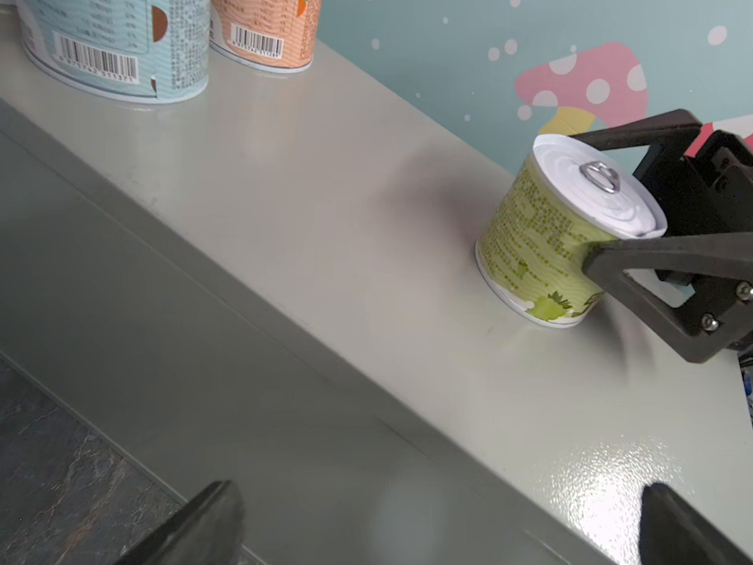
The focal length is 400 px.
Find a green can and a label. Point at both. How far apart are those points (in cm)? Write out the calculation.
Green can: pixel (574, 204), depth ≈ 17.1 cm
Label: pixel (534, 244), depth ≈ 18.9 cm
Difference in the image plane ≈ 1.9 cm
Depth difference = 18.9 - 17.1 = 1.8 cm
Total distance = √(difference in the image plane² + depth difference²) = √(1.9² + 1.8²) = 2.6 cm
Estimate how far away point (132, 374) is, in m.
0.26
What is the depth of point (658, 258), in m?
0.17
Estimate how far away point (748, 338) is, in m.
0.19
